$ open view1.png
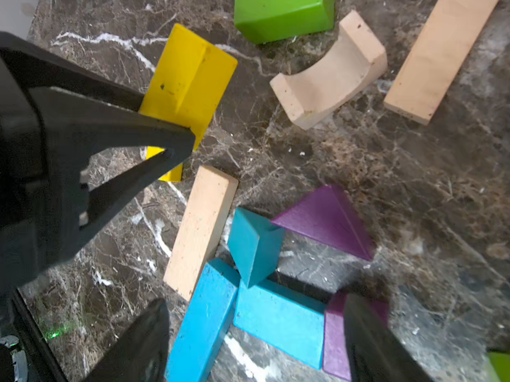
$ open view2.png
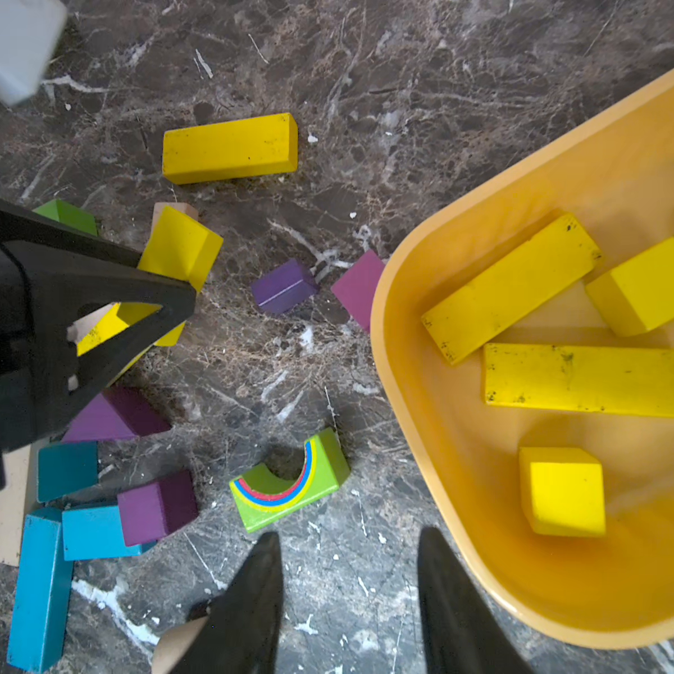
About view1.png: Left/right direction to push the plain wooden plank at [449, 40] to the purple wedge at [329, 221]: left.
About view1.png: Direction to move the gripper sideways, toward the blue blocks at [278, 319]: right.
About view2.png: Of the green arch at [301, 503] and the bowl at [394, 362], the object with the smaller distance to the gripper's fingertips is the bowl.
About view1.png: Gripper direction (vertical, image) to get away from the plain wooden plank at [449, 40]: down.
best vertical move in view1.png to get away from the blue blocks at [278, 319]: up
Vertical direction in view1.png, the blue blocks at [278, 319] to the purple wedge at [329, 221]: up.
